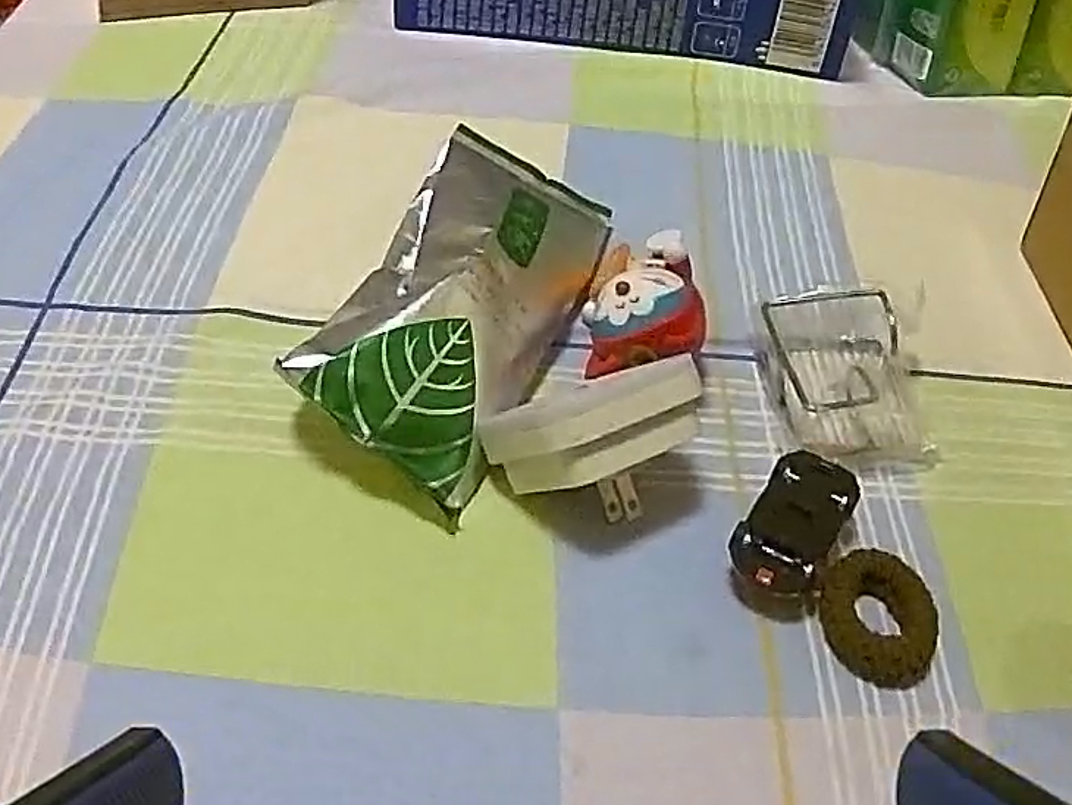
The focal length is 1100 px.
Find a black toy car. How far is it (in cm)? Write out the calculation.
Location: (779, 547)
Edges: (753, 504), (834, 544)
Size in the image = √((834 − 753)² + (544 − 504)²) = 90 px
Actual size ≈ 3.1 cm
Depth = focal length × actual size ÷ size in the image = 1100 × 3.1 ÷ 90 = 37.9 cm
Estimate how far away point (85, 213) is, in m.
0.480
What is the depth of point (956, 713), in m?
0.351
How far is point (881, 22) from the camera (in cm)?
67.1
